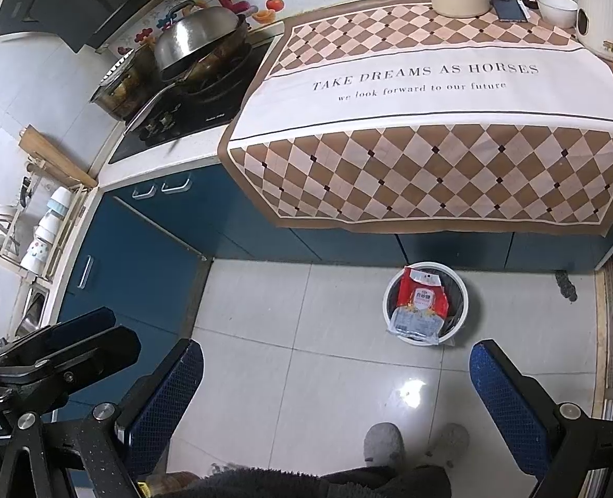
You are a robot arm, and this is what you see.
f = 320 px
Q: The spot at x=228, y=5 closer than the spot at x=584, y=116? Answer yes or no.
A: No.
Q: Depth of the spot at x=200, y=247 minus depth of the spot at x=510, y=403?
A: 54 inches behind.
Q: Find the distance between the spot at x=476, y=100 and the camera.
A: About 17 inches.
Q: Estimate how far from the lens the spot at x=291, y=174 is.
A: The depth is 26 inches.
